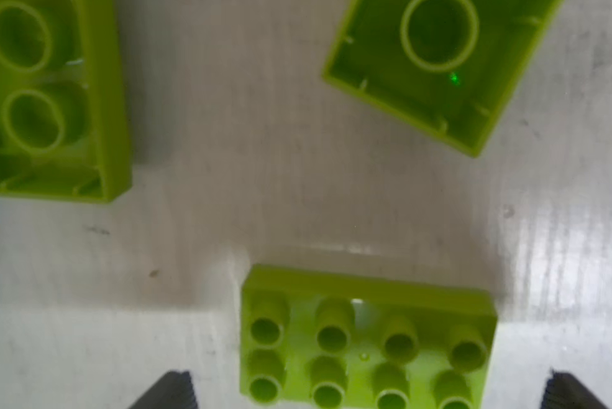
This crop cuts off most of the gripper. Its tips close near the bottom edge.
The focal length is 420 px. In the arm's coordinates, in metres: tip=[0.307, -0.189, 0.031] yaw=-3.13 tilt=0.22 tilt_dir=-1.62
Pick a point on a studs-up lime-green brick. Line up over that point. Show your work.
Studs-up lime-green brick: at (366, 345)
Spot straight below the gripper: (367, 367)
Offset right in the picture ~ 0.000 m
Offset up in the picture ~ 0.006 m
Picture right, in the arm's axes = (cos(yaw), sin(yaw)) = (cos(-3.13), sin(-3.13)) = (-1.000, -0.012)
Picture up, in the arm's axes = (-sin(yaw), cos(yaw)) = (0.012, -1.000)
Move = offset right * picture right + offset up * picture up = 0.000 * (-1.000, -0.012) + 0.006 * (0.012, -1.000) = (0.000, -0.006) m
Goal = tip + move = (0.307, -0.189) + (0.000, -0.006) = (0.307, -0.195) m
Distance to move = sqrt(0.000**2 + (-0.006)**2) = 0.006 m
Lined up before the move (within 0.02 m)? 0.006 < 0.02, so yes
